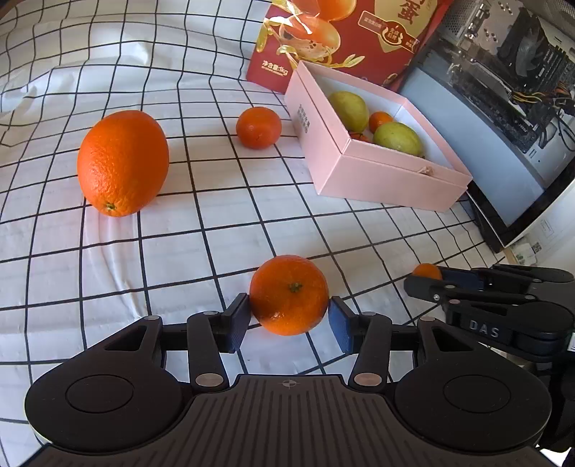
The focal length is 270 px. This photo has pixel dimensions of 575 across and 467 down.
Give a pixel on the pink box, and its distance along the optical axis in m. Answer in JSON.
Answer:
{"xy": [377, 176], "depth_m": 0.243}

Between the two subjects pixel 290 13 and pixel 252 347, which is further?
pixel 290 13

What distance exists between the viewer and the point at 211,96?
310 mm

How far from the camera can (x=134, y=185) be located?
143 mm

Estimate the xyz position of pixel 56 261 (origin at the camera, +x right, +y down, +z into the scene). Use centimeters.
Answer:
(-16.1, 1.7, 13.6)

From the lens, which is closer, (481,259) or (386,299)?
(386,299)

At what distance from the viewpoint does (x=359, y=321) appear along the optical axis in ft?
0.333

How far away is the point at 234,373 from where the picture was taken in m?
0.141

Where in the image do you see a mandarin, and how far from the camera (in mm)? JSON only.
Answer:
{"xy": [289, 295], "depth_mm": 129}

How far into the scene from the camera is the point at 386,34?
290 mm

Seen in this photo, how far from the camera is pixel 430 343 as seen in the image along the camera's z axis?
7.2cm

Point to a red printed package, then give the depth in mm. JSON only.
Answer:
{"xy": [359, 40], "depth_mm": 296}

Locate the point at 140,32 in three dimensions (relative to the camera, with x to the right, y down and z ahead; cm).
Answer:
(-19.0, -26.4, 23.2)

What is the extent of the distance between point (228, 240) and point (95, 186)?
4.03 inches

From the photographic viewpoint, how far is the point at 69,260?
141 millimetres

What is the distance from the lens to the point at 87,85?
22.3 cm

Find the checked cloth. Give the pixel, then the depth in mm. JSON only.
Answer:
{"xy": [216, 216], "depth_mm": 203}

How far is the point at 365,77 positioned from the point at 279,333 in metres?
0.384

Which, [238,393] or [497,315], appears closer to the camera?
[238,393]

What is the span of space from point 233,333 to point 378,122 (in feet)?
1.214

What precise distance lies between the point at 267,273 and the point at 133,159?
106 mm
